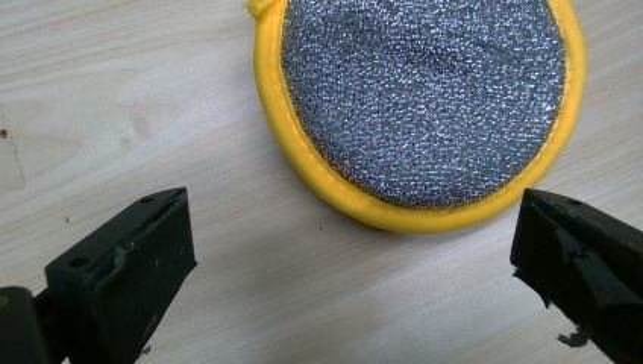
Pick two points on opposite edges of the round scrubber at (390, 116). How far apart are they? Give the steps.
Physical size ≈ 12.0 cm
Opposite edges: (267, 116), (577, 116)
Size in pixels = 577 − 267 = 310 px
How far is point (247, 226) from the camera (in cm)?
12.7
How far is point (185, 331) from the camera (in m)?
0.121
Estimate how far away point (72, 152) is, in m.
0.126
